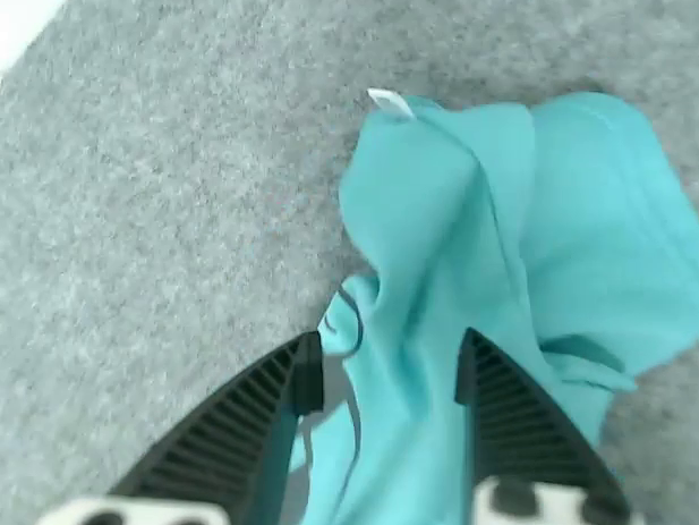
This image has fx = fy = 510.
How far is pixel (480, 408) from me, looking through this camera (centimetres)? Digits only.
10
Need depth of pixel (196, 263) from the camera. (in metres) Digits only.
0.26
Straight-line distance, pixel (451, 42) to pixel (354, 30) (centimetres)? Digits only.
5
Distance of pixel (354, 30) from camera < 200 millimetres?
no
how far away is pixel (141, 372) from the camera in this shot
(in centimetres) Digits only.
26
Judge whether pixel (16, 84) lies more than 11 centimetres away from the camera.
yes
